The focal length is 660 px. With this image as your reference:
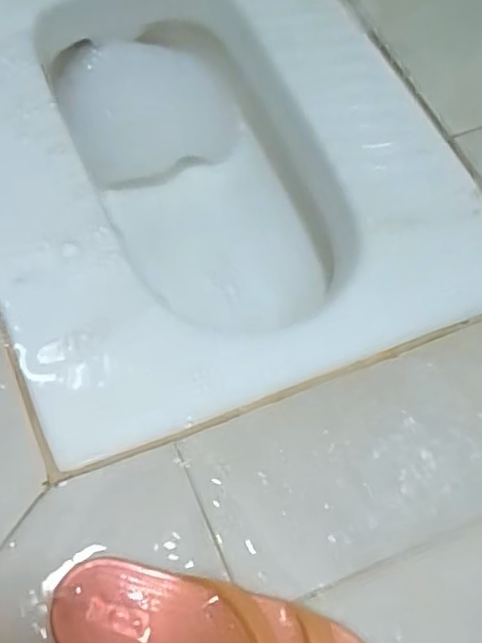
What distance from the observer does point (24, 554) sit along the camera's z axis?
0.437 m

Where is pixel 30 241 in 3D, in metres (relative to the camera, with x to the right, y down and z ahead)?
(-0.173, -0.065, 0.531)

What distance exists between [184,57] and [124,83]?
0.071 metres

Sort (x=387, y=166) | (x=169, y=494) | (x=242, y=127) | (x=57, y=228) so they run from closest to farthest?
(x=169, y=494)
(x=57, y=228)
(x=387, y=166)
(x=242, y=127)

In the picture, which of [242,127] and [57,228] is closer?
[57,228]

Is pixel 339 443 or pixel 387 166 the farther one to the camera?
pixel 387 166

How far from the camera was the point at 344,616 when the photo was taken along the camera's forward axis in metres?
0.445

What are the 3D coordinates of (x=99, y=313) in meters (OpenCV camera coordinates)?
(-0.115, -0.006, 0.529)

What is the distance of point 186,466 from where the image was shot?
1.566ft

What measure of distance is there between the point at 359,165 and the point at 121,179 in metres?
0.265

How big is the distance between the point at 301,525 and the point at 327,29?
49.0cm

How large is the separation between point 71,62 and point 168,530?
516mm

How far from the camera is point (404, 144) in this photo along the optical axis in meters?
0.638

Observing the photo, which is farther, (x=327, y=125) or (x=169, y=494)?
(x=327, y=125)

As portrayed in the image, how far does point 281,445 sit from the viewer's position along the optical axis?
1.614 ft

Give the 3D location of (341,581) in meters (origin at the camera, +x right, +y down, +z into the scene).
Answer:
(0.068, 0.178, 0.457)

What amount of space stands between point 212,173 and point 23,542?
44.6 centimetres

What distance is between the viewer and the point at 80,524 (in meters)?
0.453

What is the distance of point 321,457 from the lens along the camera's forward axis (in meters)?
0.492

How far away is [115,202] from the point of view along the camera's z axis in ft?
2.424

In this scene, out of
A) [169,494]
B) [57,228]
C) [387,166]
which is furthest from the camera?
[387,166]

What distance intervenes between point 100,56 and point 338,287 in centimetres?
39.0

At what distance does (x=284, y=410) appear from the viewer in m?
0.501
